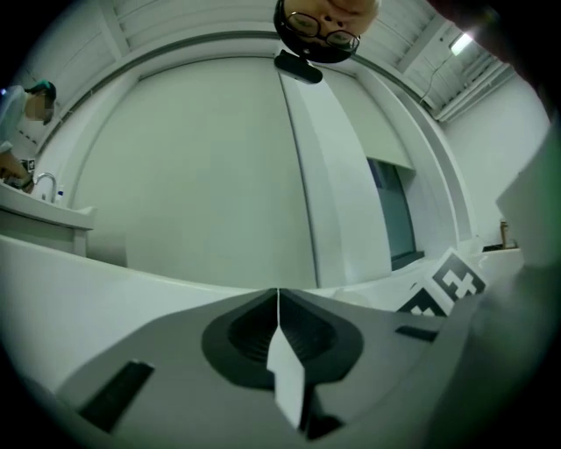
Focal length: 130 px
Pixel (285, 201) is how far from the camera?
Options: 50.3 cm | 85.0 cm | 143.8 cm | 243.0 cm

50.3 cm

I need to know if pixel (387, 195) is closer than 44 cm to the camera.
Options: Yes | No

No

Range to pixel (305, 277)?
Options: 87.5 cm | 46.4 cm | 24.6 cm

46.4 cm

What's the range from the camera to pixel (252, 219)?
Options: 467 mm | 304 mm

467 mm

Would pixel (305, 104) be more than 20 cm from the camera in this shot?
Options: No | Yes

Yes

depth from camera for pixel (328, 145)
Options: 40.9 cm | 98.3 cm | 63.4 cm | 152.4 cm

40.9 cm

